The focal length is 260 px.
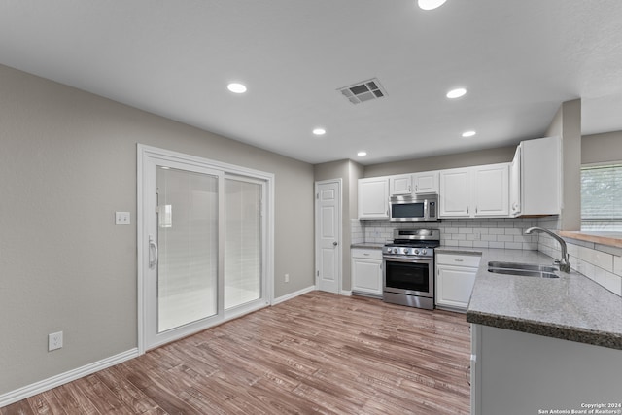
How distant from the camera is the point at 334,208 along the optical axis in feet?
16.2

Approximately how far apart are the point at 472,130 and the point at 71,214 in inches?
170

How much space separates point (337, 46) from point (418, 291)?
359 centimetres

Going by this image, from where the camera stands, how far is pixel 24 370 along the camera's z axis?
1.96 meters

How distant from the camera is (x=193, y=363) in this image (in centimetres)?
246

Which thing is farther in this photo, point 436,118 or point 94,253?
point 436,118

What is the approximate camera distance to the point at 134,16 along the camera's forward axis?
4.83 ft

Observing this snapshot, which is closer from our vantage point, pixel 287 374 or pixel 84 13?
pixel 84 13

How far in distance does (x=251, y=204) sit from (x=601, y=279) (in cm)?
364

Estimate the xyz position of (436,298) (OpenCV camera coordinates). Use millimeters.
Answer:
(1876, 1362, 3908)

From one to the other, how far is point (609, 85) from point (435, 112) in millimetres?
1298

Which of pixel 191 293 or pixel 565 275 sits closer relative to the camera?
pixel 565 275

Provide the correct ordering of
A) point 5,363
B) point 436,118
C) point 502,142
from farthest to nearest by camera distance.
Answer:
point 502,142, point 436,118, point 5,363

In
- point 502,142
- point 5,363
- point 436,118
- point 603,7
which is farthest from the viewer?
point 502,142

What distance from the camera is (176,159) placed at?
9.74 ft

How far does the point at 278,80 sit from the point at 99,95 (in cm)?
168

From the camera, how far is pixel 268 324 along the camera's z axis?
3.39m

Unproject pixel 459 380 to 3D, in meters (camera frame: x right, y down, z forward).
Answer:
(1.21, 1.41, 2.14)

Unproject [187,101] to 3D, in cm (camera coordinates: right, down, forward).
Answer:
(-119, -102, 252)

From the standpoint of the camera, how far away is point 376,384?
2115 mm

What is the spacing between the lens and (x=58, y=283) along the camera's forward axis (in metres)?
2.12

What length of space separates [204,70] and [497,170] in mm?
3967

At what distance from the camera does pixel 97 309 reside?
2.33 m
